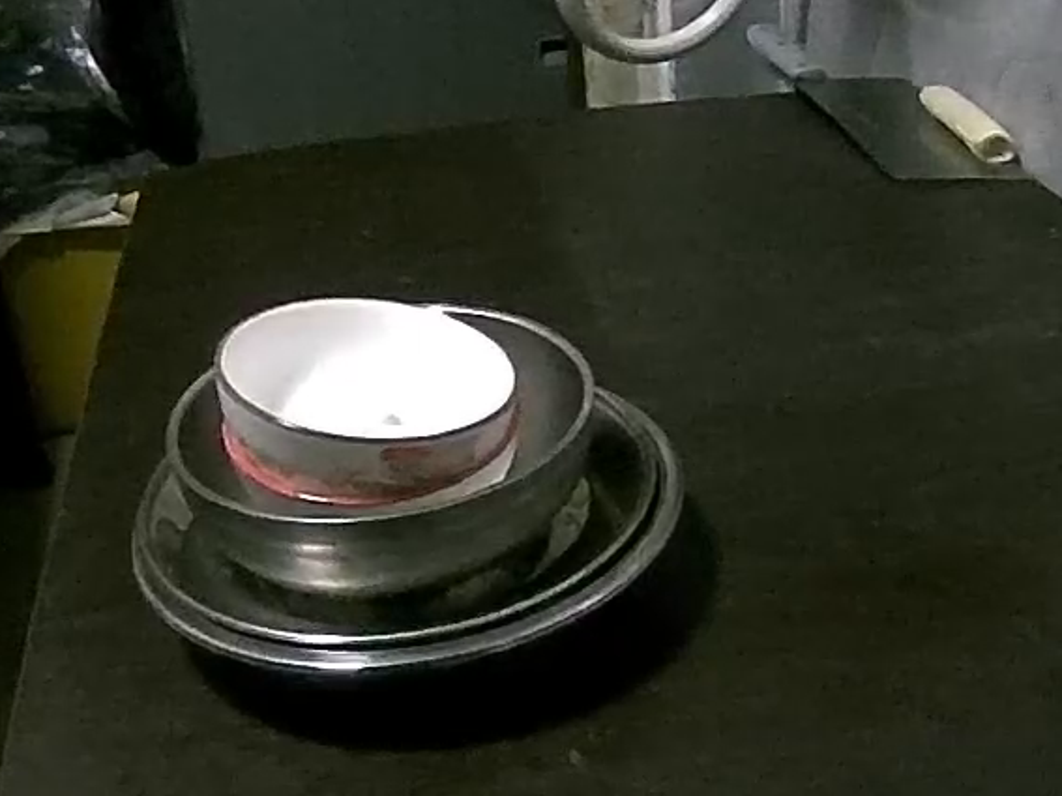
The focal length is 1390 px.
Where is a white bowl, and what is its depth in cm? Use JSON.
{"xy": [343, 398], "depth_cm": 37.8}
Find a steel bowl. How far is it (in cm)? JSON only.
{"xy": [311, 549], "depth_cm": 36.5}
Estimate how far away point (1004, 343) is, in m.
0.544
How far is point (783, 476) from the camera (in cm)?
46.8
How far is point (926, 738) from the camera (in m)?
0.358
